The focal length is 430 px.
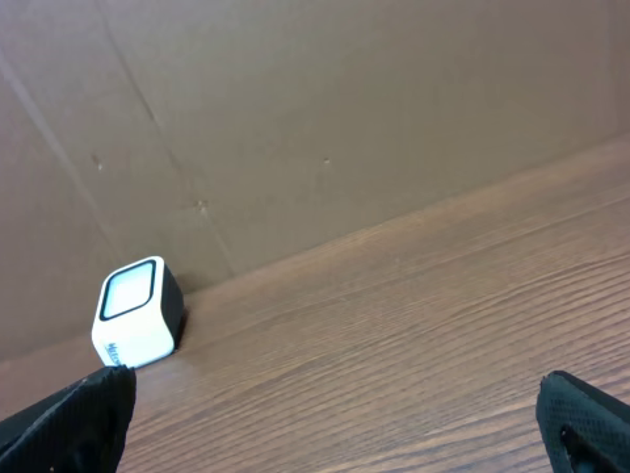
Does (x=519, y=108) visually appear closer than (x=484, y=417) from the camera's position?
No

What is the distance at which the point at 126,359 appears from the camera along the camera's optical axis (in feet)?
1.716

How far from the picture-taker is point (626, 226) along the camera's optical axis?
0.415 metres

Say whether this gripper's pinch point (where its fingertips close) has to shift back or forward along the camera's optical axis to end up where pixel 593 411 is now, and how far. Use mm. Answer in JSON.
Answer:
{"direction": "back", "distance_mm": 22}

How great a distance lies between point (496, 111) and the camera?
59.4cm

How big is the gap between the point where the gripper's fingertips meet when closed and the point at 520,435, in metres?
0.237

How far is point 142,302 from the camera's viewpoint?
1.744 feet

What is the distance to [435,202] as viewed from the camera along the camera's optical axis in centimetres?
64.1

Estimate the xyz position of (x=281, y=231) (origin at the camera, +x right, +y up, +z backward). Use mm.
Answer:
(-50, 7, -653)

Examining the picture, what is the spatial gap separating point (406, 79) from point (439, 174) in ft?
0.477

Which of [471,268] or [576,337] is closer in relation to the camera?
[576,337]

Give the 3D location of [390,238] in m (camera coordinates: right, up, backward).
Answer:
(0.106, -0.003, -0.591)

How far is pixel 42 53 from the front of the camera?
0.548 meters

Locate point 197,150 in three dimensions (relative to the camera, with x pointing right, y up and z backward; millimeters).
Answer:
(-163, 120, -601)

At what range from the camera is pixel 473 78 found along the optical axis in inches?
22.69

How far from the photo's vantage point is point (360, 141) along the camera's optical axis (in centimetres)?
60.4

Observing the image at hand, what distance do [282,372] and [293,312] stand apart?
10.5 centimetres

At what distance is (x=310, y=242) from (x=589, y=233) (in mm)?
375

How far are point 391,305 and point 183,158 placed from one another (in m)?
0.358

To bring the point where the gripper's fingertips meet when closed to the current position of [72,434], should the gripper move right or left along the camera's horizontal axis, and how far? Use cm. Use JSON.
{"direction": "left", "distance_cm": 4.8}

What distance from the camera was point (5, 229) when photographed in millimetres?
636

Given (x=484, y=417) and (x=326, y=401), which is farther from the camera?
(x=326, y=401)

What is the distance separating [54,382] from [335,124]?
0.515 meters

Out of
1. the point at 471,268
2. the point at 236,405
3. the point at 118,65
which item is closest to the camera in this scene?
the point at 236,405

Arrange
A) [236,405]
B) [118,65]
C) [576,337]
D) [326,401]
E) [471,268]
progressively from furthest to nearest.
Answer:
[118,65], [471,268], [236,405], [326,401], [576,337]

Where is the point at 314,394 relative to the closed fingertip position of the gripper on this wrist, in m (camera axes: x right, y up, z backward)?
(-0.005, -0.104, -0.280)

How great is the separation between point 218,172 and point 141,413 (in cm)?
32.3
